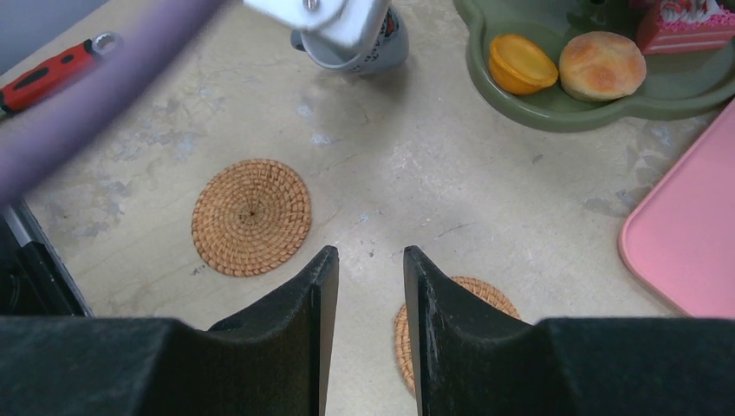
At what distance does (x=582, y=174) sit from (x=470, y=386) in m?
0.306

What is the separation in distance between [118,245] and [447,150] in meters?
0.308

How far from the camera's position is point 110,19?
16.75 inches

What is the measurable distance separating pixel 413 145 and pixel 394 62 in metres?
0.072

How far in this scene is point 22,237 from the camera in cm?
34.5

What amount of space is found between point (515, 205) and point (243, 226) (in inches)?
9.10

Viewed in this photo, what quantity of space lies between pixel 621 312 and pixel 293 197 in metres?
0.276

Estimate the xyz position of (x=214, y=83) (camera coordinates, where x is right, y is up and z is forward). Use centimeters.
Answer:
(-16.4, 13.4, 38.3)

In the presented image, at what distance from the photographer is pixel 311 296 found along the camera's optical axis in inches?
4.04

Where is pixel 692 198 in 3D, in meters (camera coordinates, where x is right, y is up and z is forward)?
(0.254, 0.013, 0.297)

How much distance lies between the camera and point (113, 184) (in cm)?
35.7

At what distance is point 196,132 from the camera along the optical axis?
0.366 metres

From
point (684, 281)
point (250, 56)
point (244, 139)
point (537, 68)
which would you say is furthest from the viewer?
point (250, 56)

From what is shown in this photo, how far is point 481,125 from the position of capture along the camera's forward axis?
0.339 meters

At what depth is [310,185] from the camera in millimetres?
336

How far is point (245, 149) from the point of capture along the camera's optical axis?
35.5cm

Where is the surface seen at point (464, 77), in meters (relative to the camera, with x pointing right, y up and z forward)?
(0.085, 0.130, 0.356)

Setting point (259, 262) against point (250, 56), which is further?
point (250, 56)

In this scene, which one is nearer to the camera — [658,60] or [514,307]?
[514,307]

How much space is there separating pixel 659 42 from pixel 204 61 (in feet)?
1.425

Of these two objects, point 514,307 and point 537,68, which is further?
point 537,68

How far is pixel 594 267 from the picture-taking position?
291 millimetres

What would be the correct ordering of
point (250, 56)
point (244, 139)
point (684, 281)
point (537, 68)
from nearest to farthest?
1. point (684, 281)
2. point (537, 68)
3. point (244, 139)
4. point (250, 56)
